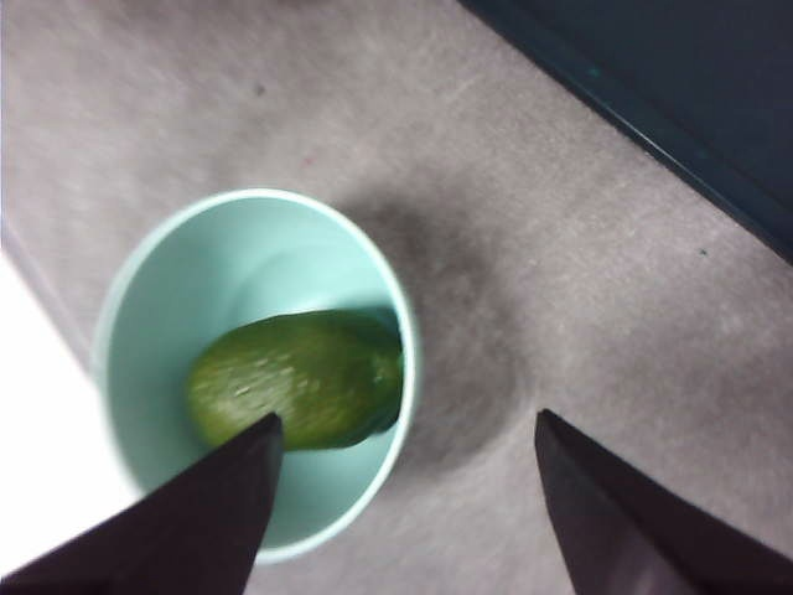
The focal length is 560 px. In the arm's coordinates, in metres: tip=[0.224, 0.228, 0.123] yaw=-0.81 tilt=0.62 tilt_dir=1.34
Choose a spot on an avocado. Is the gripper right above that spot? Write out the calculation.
Avocado: at (299, 378)
Spot straight below the gripper: (496, 407)
Error right in the image ~ -0.054 m
Error up in the image ~ 0.010 m
Image right, in the arm's axes = (cos(yaw), sin(yaw)) = (cos(-0.81), sin(-0.81)) = (0.689, -0.724)
Image up, in the arm's axes = (-sin(yaw), cos(yaw)) = (0.724, 0.689)
Move = error right * image right + error up * image up = -0.054 * (0.689, -0.724) + 0.010 * (0.724, 0.689) = (-0.030, 0.046) m
Goal = tip + move = (0.224, 0.228) + (-0.030, 0.046) = (0.194, 0.274) m
Distance to move = sqrt((-0.030)**2 + 0.046**2) = 0.055 m
Lined up (within 0.02 m)? 0.055 >= 0.02, so no
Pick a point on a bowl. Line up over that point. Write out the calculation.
Bowl: at (162, 274)
Spot straight below the gripper: (496, 407)
Error right in the image ~ -0.111 m
Error up in the image ~ 0.046 m
Image right, in the arm's axes = (cos(yaw), sin(yaw)) = (cos(-0.81), sin(-0.81)) = (0.689, -0.724)
Image up, in the arm's axes = (-sin(yaw), cos(yaw)) = (0.724, 0.689)
Move = error right * image right + error up * image up = -0.111 * (0.689, -0.724) + 0.046 * (0.724, 0.689) = (-0.043, 0.112) m
Goal = tip + move = (0.224, 0.228) + (-0.043, 0.112) = (0.181, 0.340) m
Distance to move = sqrt((-0.043)**2 + 0.112**2) = 0.120 m
Already lined up (within 0.02 m)? 0.120 >= 0.02, so no
